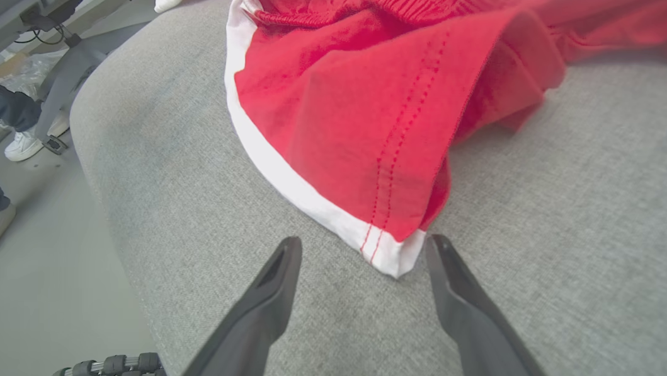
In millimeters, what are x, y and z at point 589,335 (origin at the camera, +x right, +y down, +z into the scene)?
(71, 41, 76)

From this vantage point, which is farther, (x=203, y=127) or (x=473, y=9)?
(x=203, y=127)

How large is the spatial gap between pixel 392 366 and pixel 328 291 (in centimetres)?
3.6

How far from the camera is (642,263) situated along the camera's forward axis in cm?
7.9

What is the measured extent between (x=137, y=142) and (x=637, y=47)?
31.1 centimetres

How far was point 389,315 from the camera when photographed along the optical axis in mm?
103

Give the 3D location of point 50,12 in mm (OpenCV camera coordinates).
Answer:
(-744, -460, 883)

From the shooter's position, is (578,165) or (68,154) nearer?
(578,165)

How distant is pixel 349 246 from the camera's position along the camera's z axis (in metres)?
0.125

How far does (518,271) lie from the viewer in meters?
0.093

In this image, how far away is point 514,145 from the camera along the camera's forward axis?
11.8 centimetres

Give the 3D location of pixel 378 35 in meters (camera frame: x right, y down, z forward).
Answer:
(0.022, -0.071, 0.151)

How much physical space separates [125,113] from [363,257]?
283mm

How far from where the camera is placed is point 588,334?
7.6 centimetres

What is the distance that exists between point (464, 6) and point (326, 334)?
0.446ft

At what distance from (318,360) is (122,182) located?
0.211 metres

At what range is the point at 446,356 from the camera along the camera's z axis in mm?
89

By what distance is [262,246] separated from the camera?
0.478 ft

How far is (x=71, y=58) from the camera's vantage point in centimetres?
111.0

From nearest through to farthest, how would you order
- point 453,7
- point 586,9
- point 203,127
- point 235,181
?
1. point 586,9
2. point 453,7
3. point 235,181
4. point 203,127

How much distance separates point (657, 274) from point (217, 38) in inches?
12.63

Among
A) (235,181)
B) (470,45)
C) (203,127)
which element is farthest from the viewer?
(203,127)

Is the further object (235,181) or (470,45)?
(235,181)
